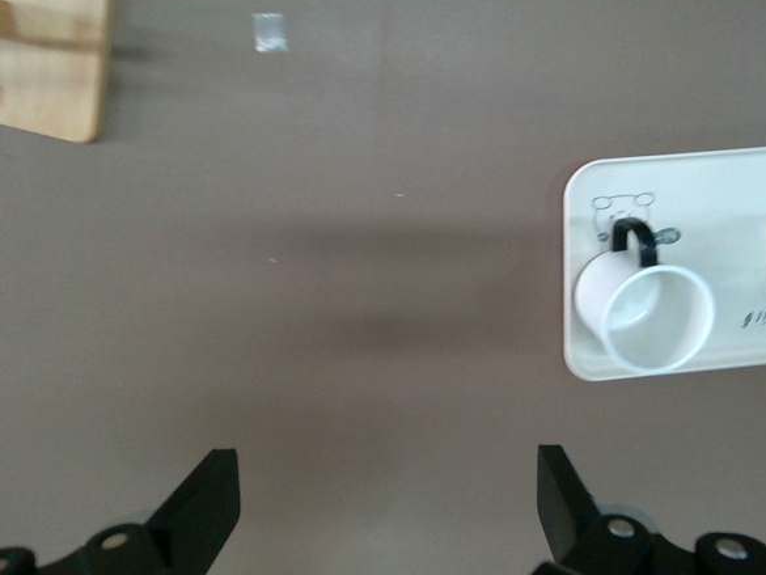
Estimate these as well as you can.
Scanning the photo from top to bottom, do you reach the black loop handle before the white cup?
yes
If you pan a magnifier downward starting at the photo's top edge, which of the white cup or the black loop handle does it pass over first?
the black loop handle
